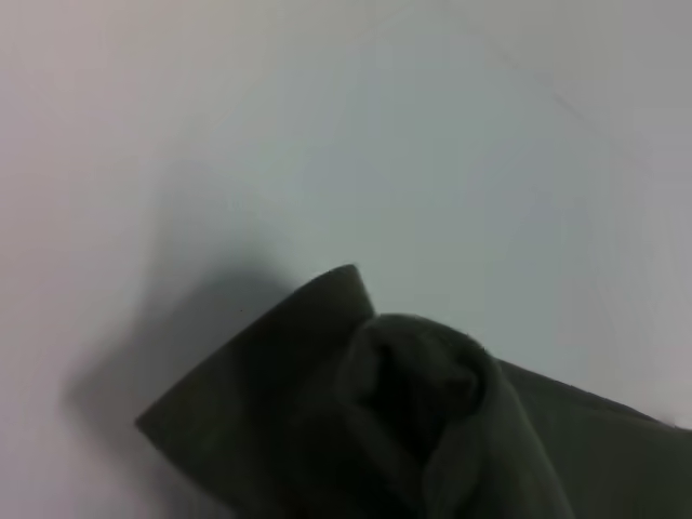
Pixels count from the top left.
The range from the camera to the surface at 159,204 is 0.23 metres.
Measured from the camera, the surface at 625,360 is 0.42 metres away.
Between the surface at 65,215 and the surface at 450,176, the more distant from the lens is the surface at 450,176.
The vector from the surface at 450,176 to the surface at 553,16 has a length of 0.21 metres.
The photo places the surface at 553,16 at a depth of 0.48 metres.
The distance between the camera and the surface at 74,65 comes out to 0.22 metres.
Looking through the camera, the surface at 354,208 is about 0.29 metres away.
The surface at 354,208 and the surface at 159,204 are 0.09 metres apart.
